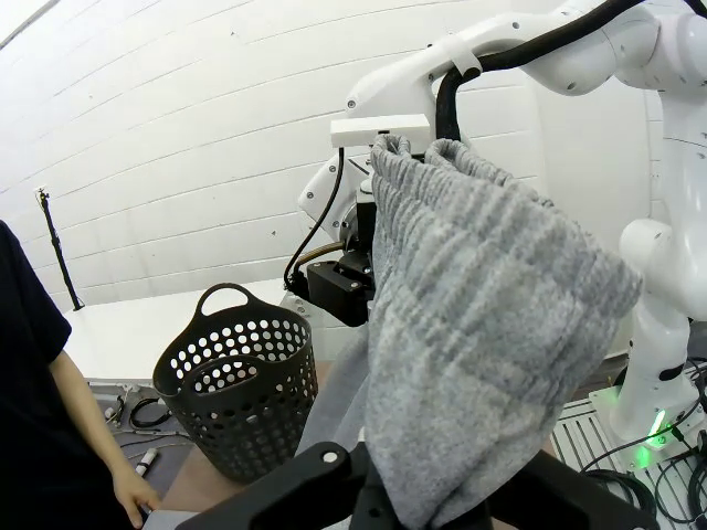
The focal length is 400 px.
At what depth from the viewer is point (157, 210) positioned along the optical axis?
173.4 cm

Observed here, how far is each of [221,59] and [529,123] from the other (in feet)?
4.299

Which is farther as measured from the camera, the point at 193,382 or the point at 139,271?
the point at 139,271

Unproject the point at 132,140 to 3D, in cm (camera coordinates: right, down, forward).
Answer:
(-103.5, -60.9, 161.4)

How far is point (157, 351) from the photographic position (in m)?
0.989

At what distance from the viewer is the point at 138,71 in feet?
4.863

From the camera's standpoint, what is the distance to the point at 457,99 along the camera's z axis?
148.6cm

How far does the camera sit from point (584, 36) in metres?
0.315

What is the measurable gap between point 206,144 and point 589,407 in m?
1.669

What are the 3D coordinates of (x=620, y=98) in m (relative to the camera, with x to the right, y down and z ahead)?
(1.085, -0.692, 1.246)

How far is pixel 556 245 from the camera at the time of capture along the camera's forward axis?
2.53 inches

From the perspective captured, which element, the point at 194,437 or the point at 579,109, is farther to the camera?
the point at 579,109

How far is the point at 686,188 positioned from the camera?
38.4 cm

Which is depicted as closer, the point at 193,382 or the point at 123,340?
the point at 193,382

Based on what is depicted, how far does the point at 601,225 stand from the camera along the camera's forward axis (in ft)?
4.780

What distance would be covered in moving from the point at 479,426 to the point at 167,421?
2294 millimetres

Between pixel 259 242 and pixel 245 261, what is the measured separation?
11.5 centimetres

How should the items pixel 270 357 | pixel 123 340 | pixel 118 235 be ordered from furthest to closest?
pixel 118 235 → pixel 123 340 → pixel 270 357

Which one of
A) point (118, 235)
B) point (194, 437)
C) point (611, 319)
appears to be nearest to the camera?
point (611, 319)

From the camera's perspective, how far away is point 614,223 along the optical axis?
56.81 inches

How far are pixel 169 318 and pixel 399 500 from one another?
1.276 metres

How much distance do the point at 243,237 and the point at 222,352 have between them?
3.884ft

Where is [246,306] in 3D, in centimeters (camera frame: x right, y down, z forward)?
(-17.2, 6.0, 63.9)
